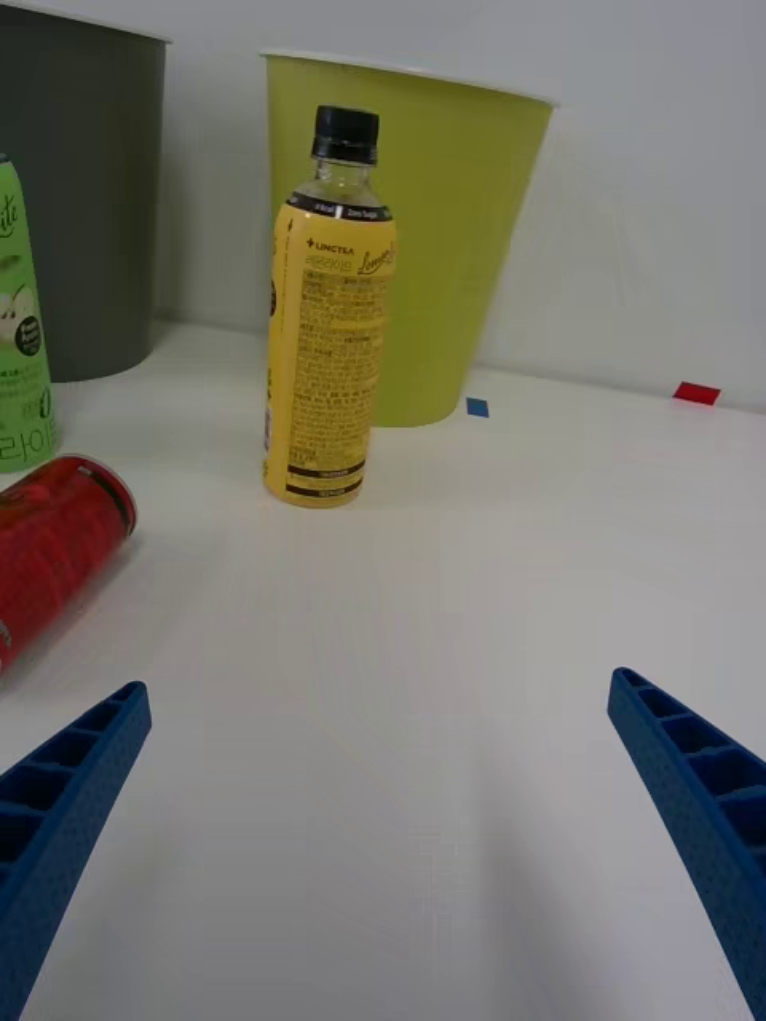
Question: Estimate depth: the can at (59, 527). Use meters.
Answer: 0.258 meters

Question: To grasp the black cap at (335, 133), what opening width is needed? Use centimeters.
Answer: 2.7 centimeters

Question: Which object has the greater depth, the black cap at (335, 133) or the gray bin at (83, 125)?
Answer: The gray bin

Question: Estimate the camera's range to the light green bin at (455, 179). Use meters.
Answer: 0.386 meters

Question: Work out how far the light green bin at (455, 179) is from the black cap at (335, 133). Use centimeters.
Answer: 12.7 centimeters

